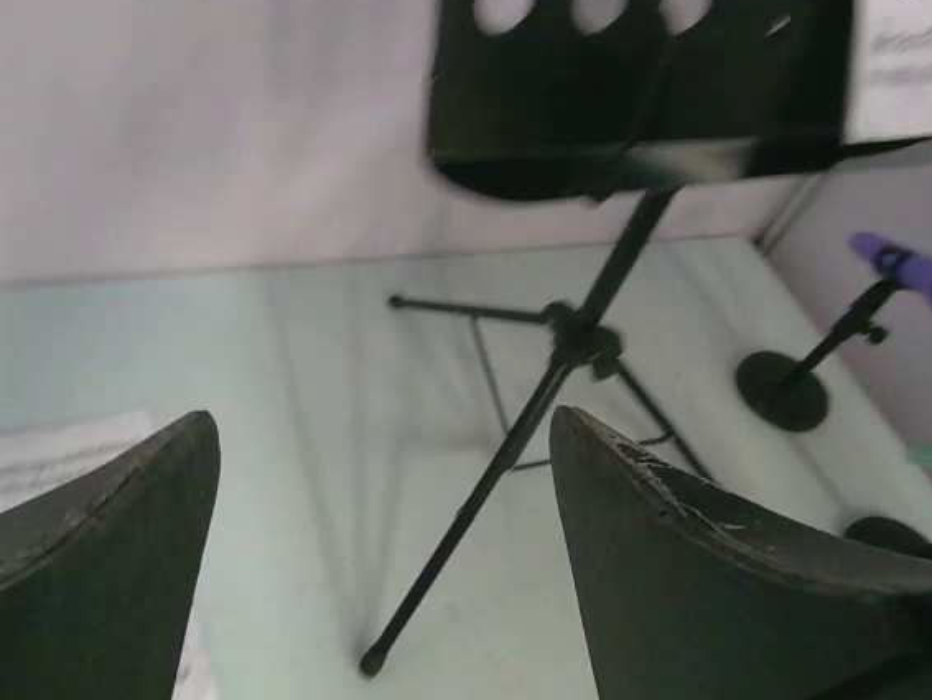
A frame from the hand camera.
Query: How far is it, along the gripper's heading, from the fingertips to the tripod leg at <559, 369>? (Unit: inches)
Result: 9.8
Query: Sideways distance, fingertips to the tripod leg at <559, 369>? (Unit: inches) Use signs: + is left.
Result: -5.4
